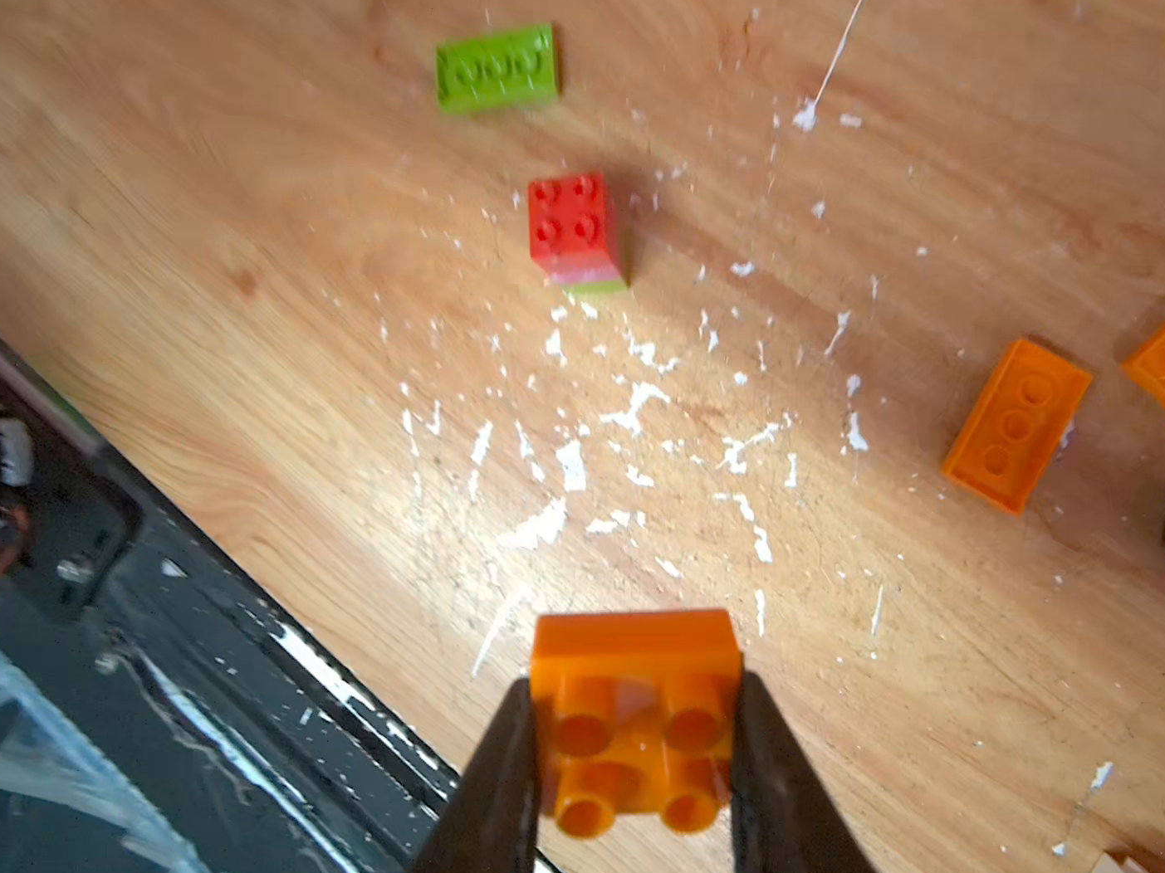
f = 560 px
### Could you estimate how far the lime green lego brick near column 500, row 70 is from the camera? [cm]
29.4 centimetres.

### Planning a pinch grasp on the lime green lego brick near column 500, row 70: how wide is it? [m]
0.039 metres.

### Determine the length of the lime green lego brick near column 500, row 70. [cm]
6.6 centimetres.

